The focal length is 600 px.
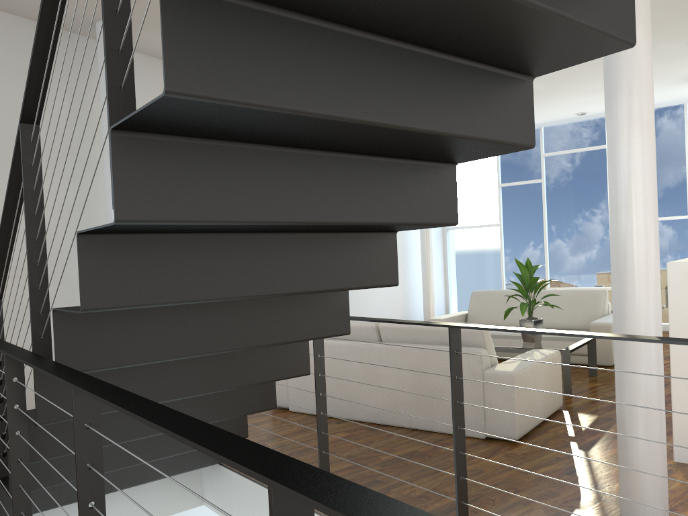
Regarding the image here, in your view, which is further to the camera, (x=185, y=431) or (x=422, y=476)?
(x=422, y=476)

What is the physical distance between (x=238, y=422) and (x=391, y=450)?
76cm

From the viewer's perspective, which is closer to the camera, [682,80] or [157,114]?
[157,114]

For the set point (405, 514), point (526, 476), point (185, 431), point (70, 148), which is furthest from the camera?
point (70, 148)

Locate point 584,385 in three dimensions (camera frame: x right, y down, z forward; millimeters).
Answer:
(1623, 755, 4026)

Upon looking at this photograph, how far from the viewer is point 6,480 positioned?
2182 mm

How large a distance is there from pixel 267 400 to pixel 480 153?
4.49 ft

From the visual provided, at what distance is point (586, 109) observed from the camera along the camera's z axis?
20.7 ft

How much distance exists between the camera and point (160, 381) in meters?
1.85

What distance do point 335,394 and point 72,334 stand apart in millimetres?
2163

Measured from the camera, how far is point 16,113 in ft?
11.1

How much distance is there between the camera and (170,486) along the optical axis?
9.43ft

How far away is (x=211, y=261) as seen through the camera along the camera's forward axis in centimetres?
143

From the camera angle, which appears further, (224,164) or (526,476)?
(526,476)

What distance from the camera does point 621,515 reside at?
6.63ft

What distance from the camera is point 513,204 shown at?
737cm

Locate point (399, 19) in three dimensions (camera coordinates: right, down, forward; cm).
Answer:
(10, -44, 104)

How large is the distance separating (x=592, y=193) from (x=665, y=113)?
1095 mm

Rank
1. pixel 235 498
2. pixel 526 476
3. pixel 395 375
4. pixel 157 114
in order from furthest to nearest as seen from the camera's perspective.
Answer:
pixel 395 375 > pixel 235 498 > pixel 526 476 > pixel 157 114

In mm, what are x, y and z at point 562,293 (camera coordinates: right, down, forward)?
(1972, 183, 5370)

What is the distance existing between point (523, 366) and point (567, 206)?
4563 millimetres

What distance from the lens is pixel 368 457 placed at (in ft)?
9.05

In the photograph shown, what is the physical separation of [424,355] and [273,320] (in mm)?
1464
